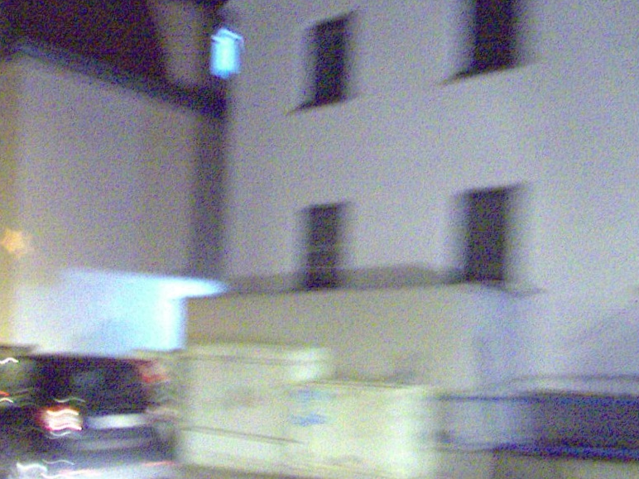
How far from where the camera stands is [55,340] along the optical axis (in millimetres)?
15176

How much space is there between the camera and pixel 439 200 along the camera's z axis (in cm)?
1252

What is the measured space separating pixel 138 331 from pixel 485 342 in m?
8.74

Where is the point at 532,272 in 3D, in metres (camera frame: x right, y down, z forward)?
(2.87, 0.46, 11.51)

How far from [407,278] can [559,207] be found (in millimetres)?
2448

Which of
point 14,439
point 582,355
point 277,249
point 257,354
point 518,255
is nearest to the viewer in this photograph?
point 14,439

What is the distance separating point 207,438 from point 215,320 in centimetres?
226

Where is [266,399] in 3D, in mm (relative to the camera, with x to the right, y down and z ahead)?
(-662, 1926, 10126)

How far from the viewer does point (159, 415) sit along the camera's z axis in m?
8.37

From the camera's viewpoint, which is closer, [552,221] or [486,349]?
[486,349]

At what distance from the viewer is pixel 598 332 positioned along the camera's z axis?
1090 cm

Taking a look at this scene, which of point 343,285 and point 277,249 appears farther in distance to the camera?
point 277,249

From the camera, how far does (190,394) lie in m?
10.9

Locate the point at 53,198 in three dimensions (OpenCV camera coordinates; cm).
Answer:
(-501, -75, 1538)

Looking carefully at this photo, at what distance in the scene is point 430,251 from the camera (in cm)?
1251

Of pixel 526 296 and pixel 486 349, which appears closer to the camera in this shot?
pixel 486 349

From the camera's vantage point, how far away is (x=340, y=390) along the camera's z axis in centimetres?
951

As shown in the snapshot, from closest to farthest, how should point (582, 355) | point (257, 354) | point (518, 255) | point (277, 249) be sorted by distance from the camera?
1. point (257, 354)
2. point (582, 355)
3. point (518, 255)
4. point (277, 249)

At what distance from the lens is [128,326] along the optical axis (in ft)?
54.5

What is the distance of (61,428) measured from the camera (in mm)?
7571

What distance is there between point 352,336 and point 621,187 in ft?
12.7

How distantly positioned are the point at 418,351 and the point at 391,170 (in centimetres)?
379

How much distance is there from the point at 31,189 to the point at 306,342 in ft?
21.9
